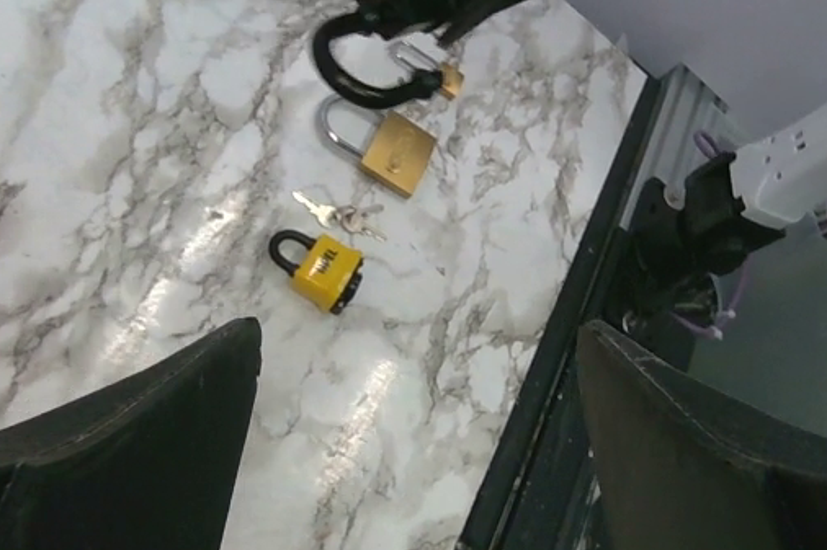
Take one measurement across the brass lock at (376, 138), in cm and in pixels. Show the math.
True size ≈ 10.1 cm
Endpoints: (322, 104), (424, 170)
Apparent size = √((424 - 322)² + (170 - 104)²) = 121 px
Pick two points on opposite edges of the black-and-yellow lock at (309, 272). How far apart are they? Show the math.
True size ≈ 4.5 cm
Endpoints: (300, 292), (327, 237)
Apparent size = √((327 - 300)² + (292 - 237)²) = 61 px
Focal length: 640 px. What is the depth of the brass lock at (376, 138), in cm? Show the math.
Depth = focal length · true size / apparent size = 640 · 10.1 / 121 = 53.4 cm
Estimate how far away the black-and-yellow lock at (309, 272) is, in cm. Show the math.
Depth = focal length · true size / apparent size = 640 · 4.5 / 61 = 47.2 cm
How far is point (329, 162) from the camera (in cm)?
51.8
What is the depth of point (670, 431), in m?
0.089
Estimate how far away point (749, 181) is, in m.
0.518
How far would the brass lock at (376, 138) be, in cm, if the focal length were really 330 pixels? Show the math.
Depth = focal length · true size / apparent size = 330 · 10.1 / 121 = 27.5 cm
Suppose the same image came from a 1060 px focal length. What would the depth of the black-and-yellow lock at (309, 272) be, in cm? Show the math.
Depth = focal length · true size / apparent size = 1060 · 4.5 / 61 = 78.2 cm
